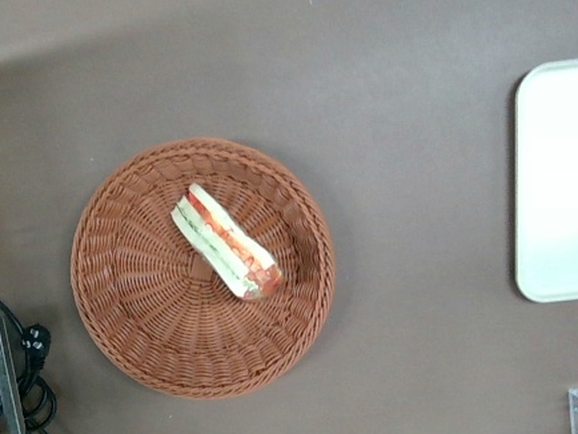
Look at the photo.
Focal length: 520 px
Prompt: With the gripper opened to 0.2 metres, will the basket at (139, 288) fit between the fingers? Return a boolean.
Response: false

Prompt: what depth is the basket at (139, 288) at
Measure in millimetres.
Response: 619 millimetres

